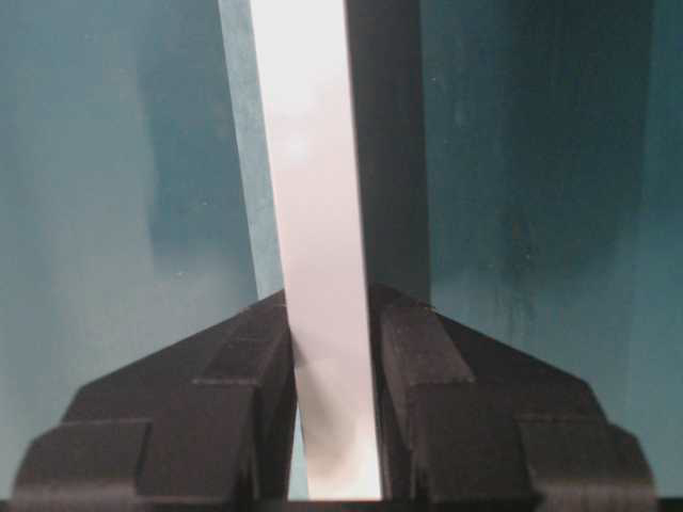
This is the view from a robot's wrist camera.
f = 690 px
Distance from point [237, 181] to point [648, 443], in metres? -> 0.131 m
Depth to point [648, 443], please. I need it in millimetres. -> 189 mm
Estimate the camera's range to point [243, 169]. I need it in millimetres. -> 170 mm
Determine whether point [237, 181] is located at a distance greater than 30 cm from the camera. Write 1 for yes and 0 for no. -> 0
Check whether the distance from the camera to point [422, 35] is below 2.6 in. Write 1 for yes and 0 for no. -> 0
